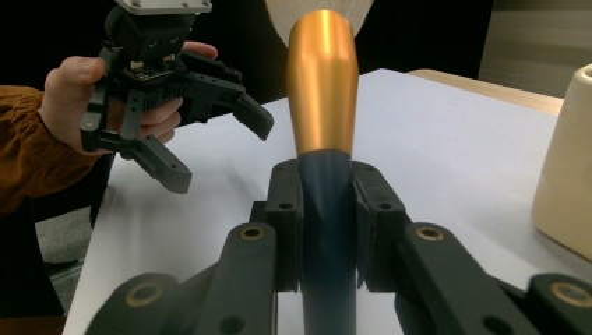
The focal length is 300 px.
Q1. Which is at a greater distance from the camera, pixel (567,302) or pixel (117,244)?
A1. Pixel (117,244).

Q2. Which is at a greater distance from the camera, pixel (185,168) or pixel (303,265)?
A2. Pixel (185,168).

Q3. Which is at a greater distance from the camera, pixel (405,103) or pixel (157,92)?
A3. Pixel (405,103).

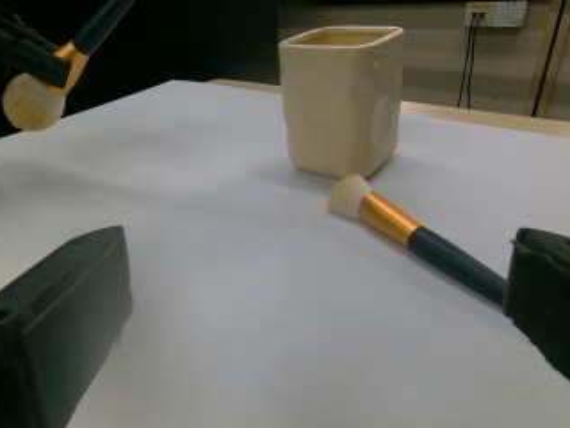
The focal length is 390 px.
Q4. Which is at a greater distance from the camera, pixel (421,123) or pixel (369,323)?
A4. Pixel (421,123).

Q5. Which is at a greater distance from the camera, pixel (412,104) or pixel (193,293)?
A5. Pixel (412,104).

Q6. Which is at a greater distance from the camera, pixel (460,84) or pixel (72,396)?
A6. Pixel (460,84).

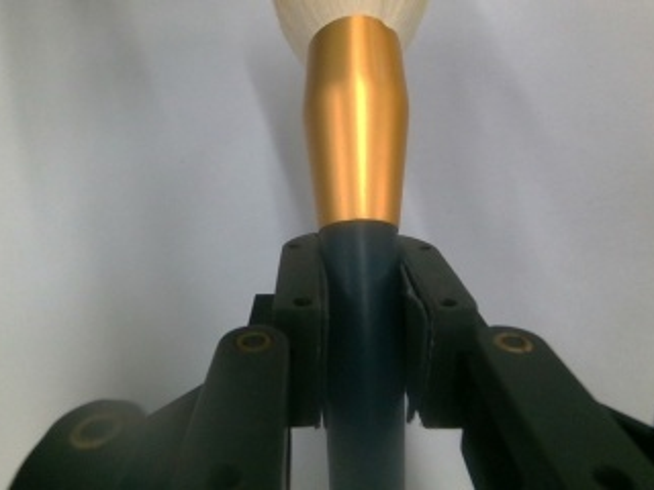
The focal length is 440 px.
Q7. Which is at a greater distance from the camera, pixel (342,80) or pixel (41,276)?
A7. Pixel (41,276).

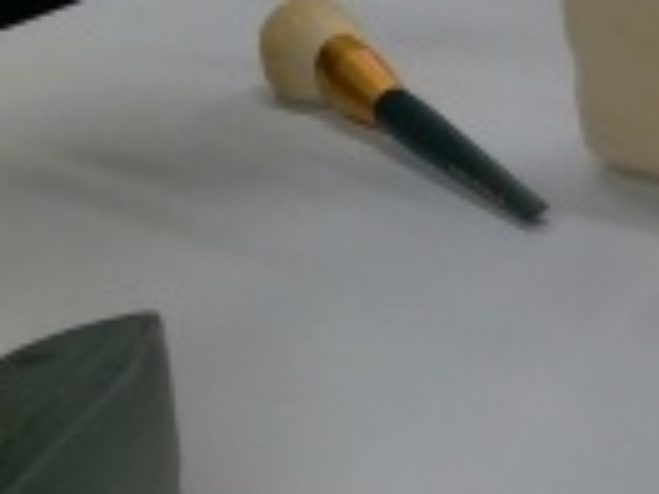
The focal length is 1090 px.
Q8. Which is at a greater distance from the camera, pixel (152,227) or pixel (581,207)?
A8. Pixel (152,227).

